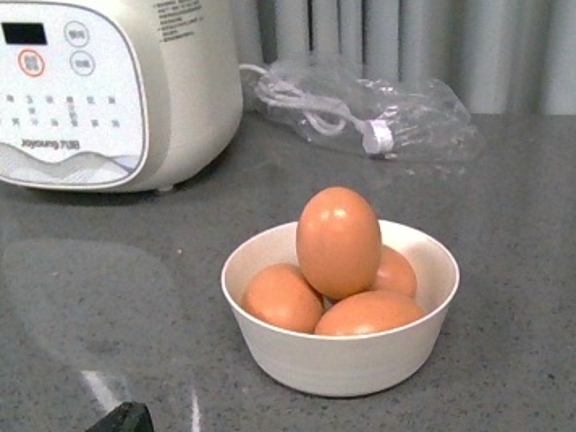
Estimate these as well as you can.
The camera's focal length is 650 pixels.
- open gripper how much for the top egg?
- Probably around 40 millimetres.
